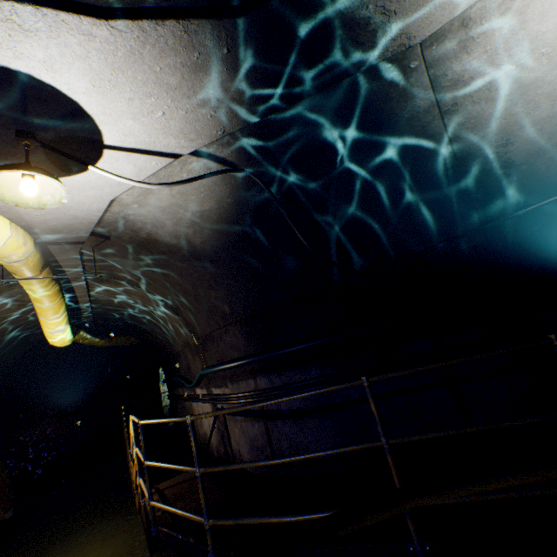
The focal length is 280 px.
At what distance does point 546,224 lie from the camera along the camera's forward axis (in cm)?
307

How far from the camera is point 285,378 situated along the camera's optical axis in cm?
396

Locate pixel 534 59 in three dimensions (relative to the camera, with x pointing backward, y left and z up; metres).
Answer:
(-2.51, -2.31, 1.97)

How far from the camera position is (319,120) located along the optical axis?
2863 mm

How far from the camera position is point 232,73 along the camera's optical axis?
2.15 meters

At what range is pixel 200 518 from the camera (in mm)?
2801

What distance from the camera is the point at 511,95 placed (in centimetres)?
271

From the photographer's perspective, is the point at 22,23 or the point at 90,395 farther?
the point at 90,395

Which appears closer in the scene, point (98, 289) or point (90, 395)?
point (98, 289)

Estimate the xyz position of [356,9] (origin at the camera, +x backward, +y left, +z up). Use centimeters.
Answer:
(-194, -54, 188)

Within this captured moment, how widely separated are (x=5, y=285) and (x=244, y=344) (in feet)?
13.3

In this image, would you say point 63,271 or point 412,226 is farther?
point 63,271

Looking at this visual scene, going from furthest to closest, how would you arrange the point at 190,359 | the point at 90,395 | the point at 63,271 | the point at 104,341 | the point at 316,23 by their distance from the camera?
the point at 90,395
the point at 104,341
the point at 190,359
the point at 63,271
the point at 316,23

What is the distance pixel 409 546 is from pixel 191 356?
202 inches

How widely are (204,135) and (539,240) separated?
377 centimetres

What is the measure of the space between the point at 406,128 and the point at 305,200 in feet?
4.34

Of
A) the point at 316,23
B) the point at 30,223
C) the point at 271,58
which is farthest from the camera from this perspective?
the point at 30,223

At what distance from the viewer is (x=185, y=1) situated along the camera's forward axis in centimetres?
174

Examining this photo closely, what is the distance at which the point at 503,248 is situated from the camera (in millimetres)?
3293

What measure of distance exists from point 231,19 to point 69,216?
276 cm

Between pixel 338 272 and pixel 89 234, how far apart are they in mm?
3401

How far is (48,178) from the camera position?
2.01 meters

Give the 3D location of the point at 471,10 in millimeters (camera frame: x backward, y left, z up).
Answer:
(-2238, -1549, 2158)
